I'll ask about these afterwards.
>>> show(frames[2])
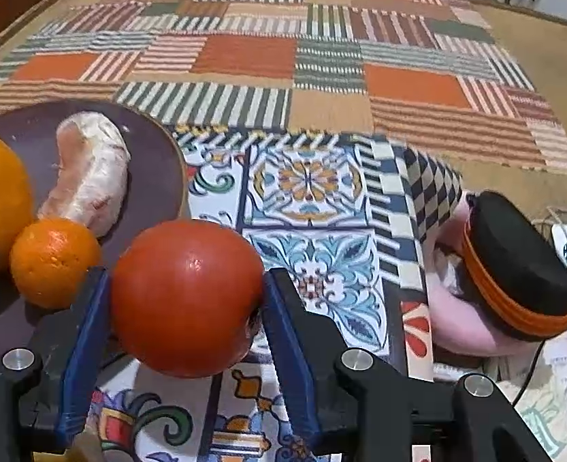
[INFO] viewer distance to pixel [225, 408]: 14.5 cm.
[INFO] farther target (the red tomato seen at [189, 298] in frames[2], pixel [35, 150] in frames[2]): Pixel [35, 150] in frames[2].
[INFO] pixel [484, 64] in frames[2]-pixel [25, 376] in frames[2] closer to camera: Pixel [25, 376] in frames[2].
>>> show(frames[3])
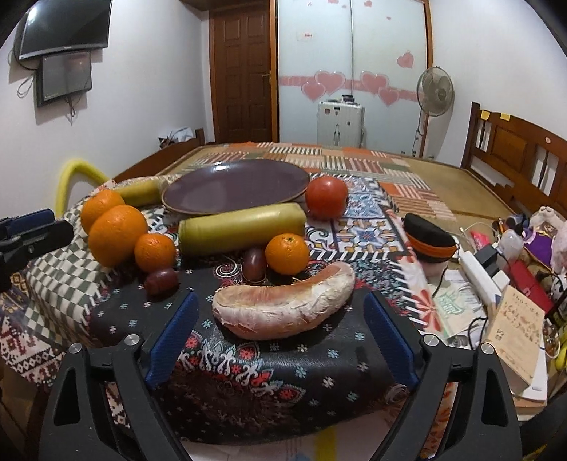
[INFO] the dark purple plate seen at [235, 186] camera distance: 30.4 cm.
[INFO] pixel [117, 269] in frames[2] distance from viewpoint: 11.6 cm.
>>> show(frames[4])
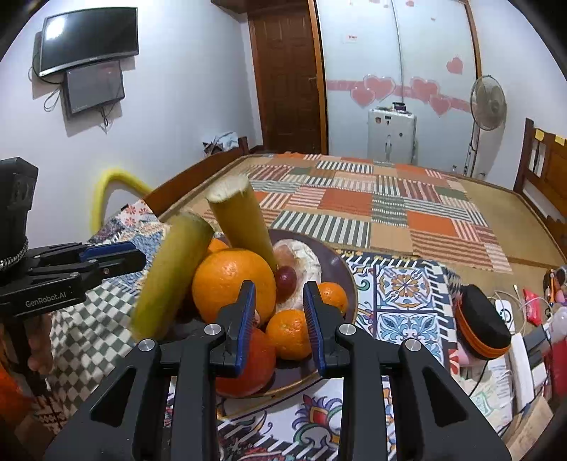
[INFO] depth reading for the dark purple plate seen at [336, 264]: 20.5 cm.
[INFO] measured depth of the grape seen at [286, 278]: 17.8 cm.
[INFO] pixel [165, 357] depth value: 6.3 cm.
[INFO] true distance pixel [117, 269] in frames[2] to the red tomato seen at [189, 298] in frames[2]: 2.7 cm.
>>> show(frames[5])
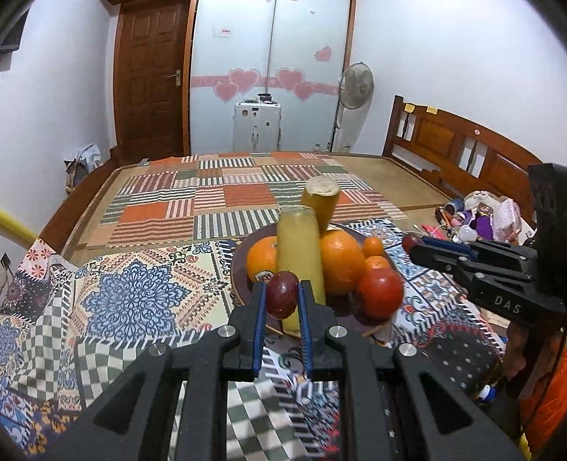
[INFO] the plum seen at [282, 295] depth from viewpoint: 11.1 cm.
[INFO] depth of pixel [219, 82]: 162.4 cm.
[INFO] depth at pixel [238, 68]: 159.6 cm.
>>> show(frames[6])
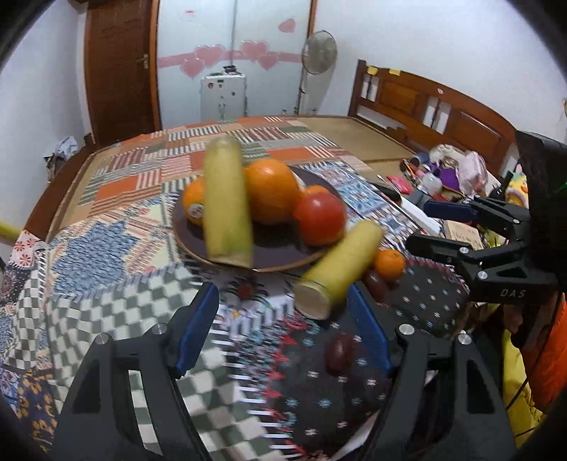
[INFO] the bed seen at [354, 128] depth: 129.9 cm.
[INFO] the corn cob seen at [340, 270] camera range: 16.2 cm.
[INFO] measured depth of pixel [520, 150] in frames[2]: 56.7 cm.
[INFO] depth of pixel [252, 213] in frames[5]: 72.7 cm.
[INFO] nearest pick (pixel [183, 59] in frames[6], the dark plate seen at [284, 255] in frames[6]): The dark plate seen at [284, 255] in frames[6].
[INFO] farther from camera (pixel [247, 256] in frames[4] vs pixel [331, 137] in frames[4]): Pixel [331, 137] in frames[4].
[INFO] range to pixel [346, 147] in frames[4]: 185.1 cm.
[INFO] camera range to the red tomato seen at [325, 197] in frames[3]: 22.2 cm.
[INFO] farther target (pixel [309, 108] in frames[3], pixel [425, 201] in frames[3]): Pixel [309, 108] in frames[3].
